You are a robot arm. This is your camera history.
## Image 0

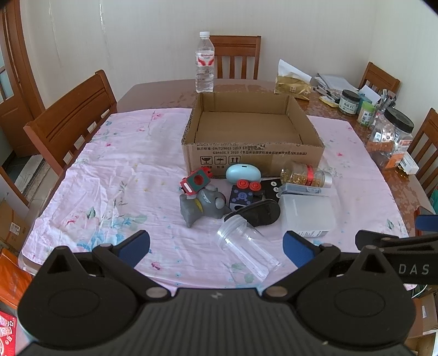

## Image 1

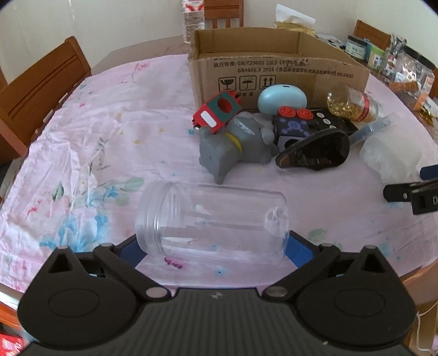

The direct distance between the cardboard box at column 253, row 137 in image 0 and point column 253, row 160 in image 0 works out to 11.8 centimeters.
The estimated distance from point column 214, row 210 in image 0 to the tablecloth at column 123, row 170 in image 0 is 22.4 centimeters.
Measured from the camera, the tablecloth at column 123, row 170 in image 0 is 39.5 centimeters away.
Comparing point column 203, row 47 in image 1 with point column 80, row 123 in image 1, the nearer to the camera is point column 80, row 123 in image 1.
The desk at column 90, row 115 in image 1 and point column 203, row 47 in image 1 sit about 27.1 centimeters from each other.
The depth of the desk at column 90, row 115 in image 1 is 27.4 centimeters.
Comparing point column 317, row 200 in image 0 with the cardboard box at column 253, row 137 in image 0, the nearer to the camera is point column 317, row 200 in image 0.
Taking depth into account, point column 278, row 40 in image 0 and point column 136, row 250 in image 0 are 152.3 centimeters apart.
